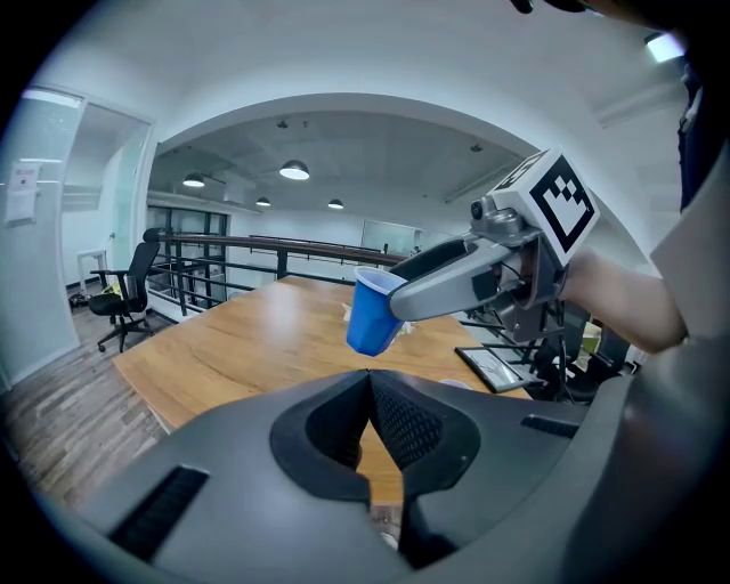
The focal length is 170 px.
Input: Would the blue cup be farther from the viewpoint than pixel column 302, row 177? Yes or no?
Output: No.
